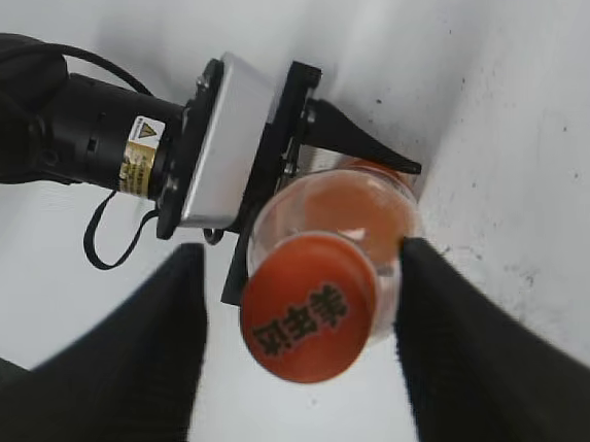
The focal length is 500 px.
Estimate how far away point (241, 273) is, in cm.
28.5
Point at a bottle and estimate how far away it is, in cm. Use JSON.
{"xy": [323, 267], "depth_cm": 11.6}
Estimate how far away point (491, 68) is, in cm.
32.2
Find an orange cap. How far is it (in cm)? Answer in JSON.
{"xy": [308, 305], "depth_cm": 11.3}
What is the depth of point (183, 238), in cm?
37.0
